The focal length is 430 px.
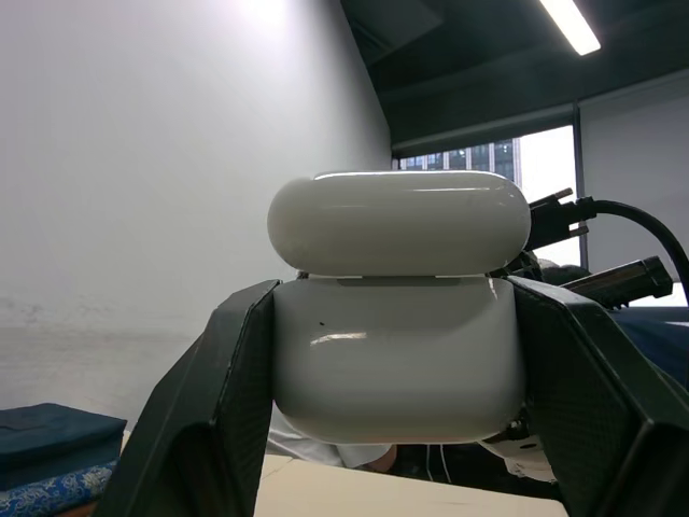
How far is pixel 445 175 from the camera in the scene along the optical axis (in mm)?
85

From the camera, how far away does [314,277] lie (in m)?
0.09

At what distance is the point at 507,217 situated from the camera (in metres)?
0.08

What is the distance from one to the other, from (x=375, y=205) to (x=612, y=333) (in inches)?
1.79

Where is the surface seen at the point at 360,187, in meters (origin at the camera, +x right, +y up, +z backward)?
(0.004, 0.015, -0.083)

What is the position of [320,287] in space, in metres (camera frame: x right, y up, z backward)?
(-0.004, -0.005, -0.090)

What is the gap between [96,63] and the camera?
89.2cm

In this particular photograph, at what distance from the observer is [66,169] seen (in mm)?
829

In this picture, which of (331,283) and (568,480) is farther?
(331,283)

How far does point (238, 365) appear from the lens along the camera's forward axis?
69 millimetres

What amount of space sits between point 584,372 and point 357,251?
0.144 ft

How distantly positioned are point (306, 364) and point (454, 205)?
0.139ft

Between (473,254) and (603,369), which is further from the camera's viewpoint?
(473,254)

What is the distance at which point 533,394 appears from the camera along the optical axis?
3.18 inches

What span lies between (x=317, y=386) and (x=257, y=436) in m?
0.01

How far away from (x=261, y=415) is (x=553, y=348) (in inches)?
2.14

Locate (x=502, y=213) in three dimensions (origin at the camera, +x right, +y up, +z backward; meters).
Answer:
(0.031, 0.009, -0.080)

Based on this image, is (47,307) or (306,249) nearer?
(306,249)

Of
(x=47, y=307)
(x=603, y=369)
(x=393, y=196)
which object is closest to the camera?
(x=603, y=369)

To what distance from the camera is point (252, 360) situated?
0.08 metres

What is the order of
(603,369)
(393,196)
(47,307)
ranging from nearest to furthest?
(603,369) < (393,196) < (47,307)

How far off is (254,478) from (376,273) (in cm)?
4.5

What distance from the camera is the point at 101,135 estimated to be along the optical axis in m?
0.90
